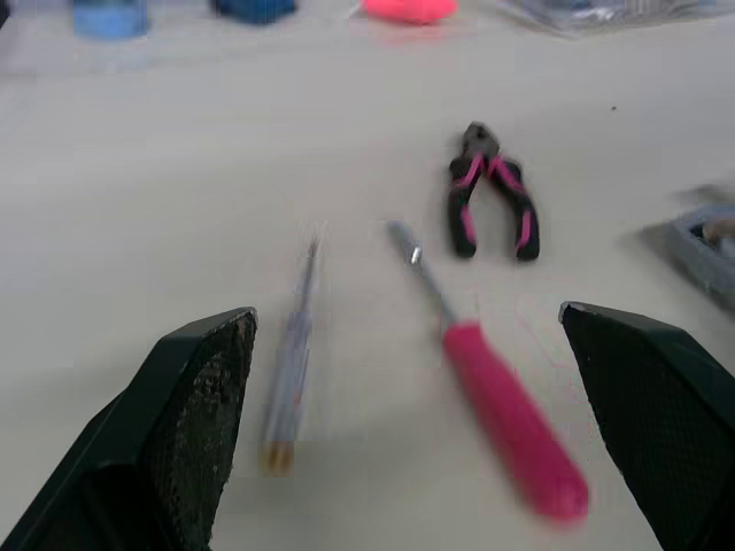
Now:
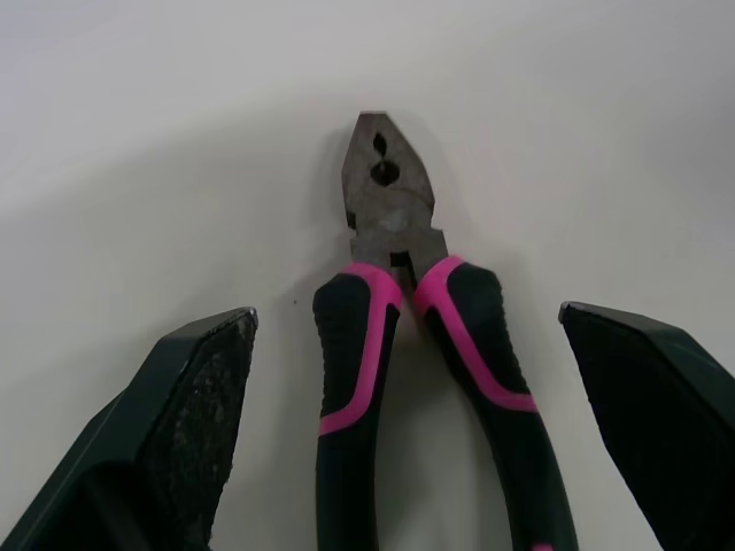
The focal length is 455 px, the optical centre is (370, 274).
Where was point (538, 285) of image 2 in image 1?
[529, 178]
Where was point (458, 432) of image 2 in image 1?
[490, 205]
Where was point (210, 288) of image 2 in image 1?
[393, 160]
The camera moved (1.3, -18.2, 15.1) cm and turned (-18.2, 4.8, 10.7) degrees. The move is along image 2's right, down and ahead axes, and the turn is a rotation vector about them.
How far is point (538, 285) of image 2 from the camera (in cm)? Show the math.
Same point in image 1: (529, 178)
Lens distortion: small
Corrected for the turn = (529, 178) rotated by (18.2, -4.8, -10.7) degrees = (469, -14)
Parallax in y = -14 − 285 = -299 px
Pixels from centre = -14 − 274 = -288 px
Depth = (focal length × move down − pixels from centre × move ahead) / parallax = (455 × (-18.2) − (-288) × 15.1) / (-299) = (-8281 − (-4348.8)) / (-299) = -3932.2 / (-299) = 13.2 cm
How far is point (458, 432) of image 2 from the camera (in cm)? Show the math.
Same point in image 1: (490, 205)
Lens distortion: small
Corrected for the turn = (490, 205) rotated by (18.2, -4.8, -10.7) degrees = (431, 27)
Parallax in y = 27 − 432 = -405 px
Pixels from centre = 27 − 274 = -247 px
Depth = (focal length × move down − pixels from centre × move ahead) / parallax = (455 × (-18.2) − (-247) × 15.1) / (-405) = (-8281 − (-3729.7)) / (-405) = -4551.3 / (-405) = 11.2 cm
